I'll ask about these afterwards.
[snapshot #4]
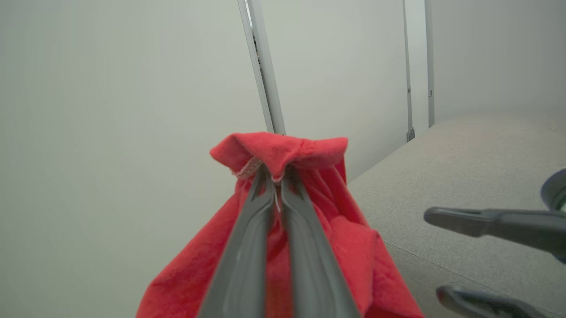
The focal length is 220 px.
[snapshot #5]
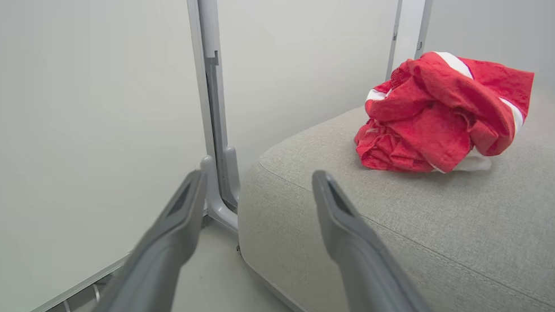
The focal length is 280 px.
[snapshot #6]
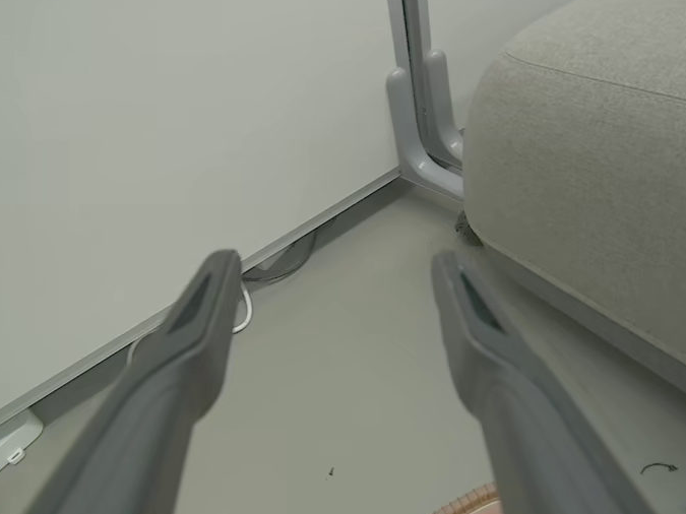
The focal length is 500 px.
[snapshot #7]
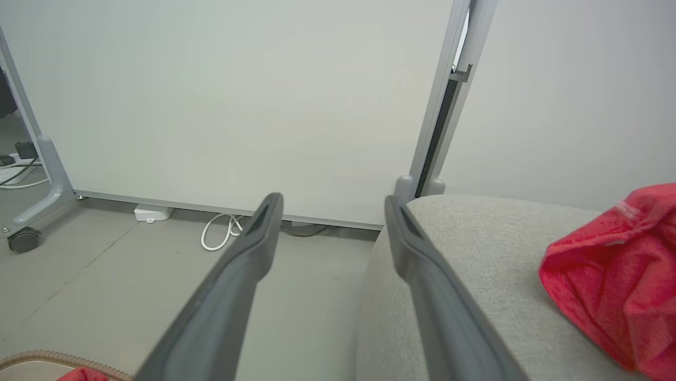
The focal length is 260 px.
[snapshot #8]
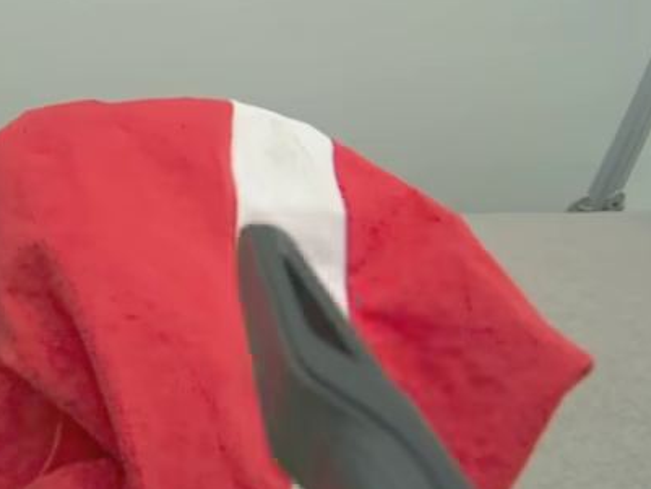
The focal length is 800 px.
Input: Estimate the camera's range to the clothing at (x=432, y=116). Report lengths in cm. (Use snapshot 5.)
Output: about 35.6 centimetres
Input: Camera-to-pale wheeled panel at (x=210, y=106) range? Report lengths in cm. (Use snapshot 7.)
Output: about 57.7 centimetres
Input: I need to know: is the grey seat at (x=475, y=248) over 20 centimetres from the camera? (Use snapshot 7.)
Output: yes
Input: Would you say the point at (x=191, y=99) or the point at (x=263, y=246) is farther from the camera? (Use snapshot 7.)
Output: the point at (x=191, y=99)
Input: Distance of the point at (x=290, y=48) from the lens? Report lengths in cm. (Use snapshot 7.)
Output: about 50.9 centimetres
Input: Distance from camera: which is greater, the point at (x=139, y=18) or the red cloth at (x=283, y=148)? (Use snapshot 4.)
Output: the point at (x=139, y=18)
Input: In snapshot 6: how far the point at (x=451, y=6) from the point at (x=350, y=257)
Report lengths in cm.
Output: about 41.9 centimetres
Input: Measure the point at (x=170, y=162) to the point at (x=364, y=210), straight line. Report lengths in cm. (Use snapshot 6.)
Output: about 38.0 centimetres
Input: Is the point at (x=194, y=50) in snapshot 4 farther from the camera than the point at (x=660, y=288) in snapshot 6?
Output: yes
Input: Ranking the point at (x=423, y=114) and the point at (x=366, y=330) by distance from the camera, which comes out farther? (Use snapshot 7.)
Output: the point at (x=423, y=114)
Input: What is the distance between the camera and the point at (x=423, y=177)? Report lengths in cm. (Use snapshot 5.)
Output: about 38.5 centimetres
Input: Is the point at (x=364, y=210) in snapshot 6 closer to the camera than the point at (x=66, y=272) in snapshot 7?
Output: no
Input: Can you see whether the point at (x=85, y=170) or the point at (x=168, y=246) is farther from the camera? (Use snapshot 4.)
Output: the point at (x=168, y=246)
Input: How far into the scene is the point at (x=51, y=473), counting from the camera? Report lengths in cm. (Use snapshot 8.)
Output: about 19.1 centimetres
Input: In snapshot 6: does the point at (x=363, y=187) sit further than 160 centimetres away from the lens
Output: no
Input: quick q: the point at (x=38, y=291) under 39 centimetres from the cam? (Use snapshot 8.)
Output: yes
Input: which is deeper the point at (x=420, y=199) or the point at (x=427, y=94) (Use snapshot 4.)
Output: the point at (x=427, y=94)
